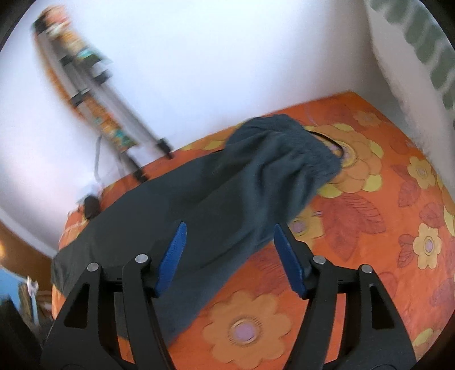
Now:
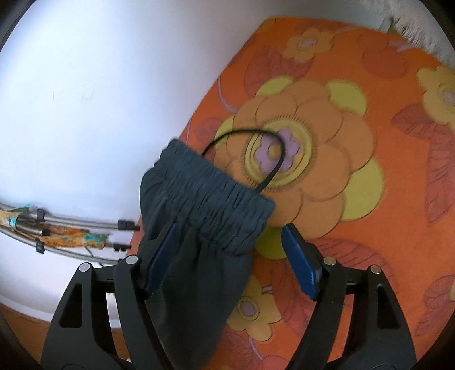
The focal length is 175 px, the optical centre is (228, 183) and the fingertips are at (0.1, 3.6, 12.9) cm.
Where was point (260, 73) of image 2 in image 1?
[337, 116]
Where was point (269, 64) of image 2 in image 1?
[343, 115]
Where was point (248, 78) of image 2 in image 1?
[329, 114]
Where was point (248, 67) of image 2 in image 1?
[330, 109]
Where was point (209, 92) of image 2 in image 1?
[297, 106]
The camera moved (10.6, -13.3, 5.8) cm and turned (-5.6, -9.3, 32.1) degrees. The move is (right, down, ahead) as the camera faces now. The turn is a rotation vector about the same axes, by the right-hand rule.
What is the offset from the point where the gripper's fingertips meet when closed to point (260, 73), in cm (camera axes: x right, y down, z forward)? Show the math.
Match in image 1: (337, 116)
Lens distortion: too large to triangulate
Depth ≈ 16.3 cm
Right of the camera ≈ 3.5 cm
Down from the camera ≈ -12.1 cm
Offset = (right, down, depth) − fingertips = (3.5, -12.1, 16.3) − (0.1, 3.6, 12.9) = (3.4, -15.7, 3.4) cm
Between the fingers? no
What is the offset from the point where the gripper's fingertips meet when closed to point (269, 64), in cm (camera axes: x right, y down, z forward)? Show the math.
Match in image 1: (343, 115)
Lens distortion: too large to triangulate
Depth ≈ 15.6 cm
Right of the camera ≈ 4.5 cm
Down from the camera ≈ -13.1 cm
Offset = (right, down, depth) − fingertips = (4.5, -13.1, 15.6) − (0.1, 3.6, 12.9) = (4.4, -16.7, 2.7) cm
Between the fingers? no
